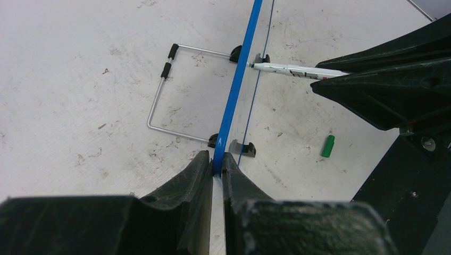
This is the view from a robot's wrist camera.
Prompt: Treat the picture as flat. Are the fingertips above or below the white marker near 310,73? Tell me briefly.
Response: The fingertips appear below the white marker near 310,73 in the picture.

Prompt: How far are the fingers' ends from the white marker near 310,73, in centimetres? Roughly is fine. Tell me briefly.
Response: The white marker near 310,73 is located 12 cm from the end effector's fingertips.

